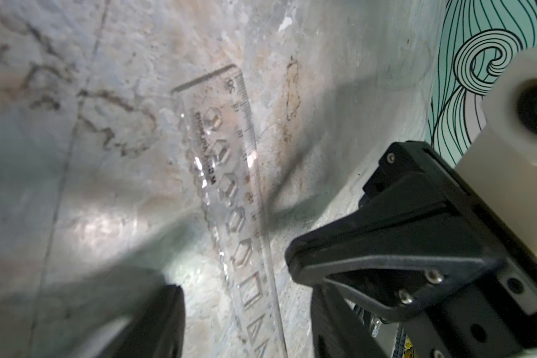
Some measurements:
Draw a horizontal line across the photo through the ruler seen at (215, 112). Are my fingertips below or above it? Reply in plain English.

In the photo, the fingertips are below the ruler seen at (215, 112).

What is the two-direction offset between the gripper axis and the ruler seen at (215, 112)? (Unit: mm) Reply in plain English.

Move 12 mm to the left and 51 mm up.

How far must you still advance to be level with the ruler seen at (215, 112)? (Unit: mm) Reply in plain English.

Around 33 mm to go.

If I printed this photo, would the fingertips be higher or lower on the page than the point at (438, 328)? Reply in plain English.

The fingertips are higher in the photo.

